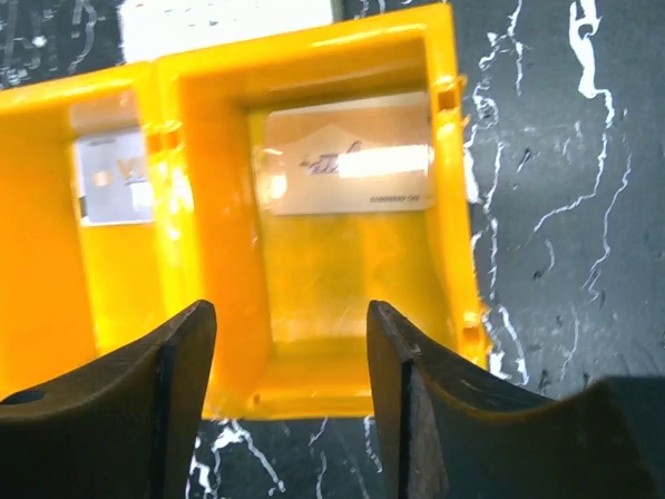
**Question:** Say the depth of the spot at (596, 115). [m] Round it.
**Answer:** 0.24 m

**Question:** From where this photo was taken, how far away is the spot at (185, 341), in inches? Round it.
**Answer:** 4 in

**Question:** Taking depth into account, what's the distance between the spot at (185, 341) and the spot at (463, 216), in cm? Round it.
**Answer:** 12 cm

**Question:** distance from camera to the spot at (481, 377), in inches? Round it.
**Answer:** 3 in

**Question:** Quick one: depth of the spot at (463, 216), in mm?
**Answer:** 184 mm

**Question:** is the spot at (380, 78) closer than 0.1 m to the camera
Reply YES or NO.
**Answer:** NO

